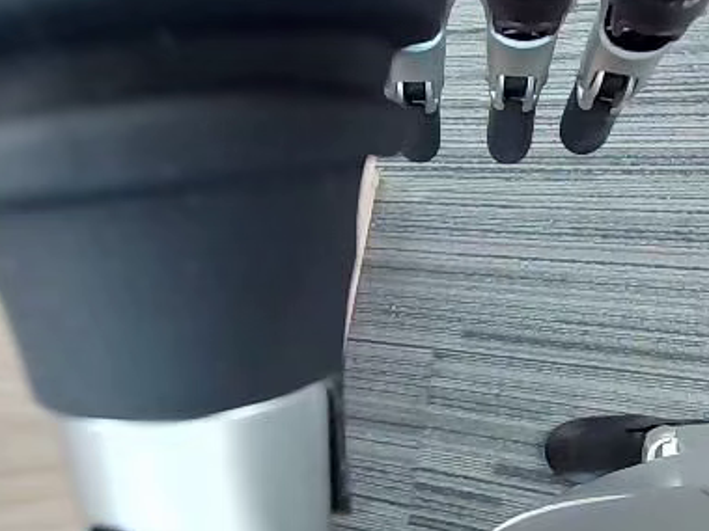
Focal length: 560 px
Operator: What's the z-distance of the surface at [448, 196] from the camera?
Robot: 695 millimetres or so.
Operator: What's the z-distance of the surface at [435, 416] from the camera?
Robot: 624 millimetres or so.
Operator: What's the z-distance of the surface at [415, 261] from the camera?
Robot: 690 millimetres or so.
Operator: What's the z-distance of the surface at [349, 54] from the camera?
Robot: 55 millimetres or so.
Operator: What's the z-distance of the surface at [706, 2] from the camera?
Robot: 91 millimetres or so.
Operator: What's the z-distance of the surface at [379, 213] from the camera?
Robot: 731 millimetres or so.
